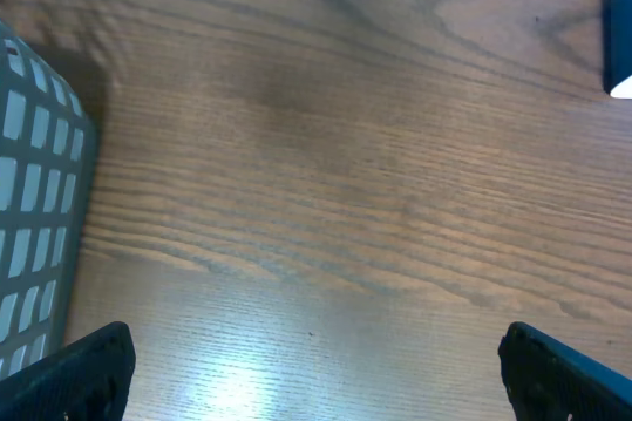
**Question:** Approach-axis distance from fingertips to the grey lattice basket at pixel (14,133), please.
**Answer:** 0.115 meters

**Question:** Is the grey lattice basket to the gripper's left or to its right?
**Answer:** Left

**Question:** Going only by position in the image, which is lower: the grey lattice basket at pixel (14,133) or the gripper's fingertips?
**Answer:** The gripper's fingertips

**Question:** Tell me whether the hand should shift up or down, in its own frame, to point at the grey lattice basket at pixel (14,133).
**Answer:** Up

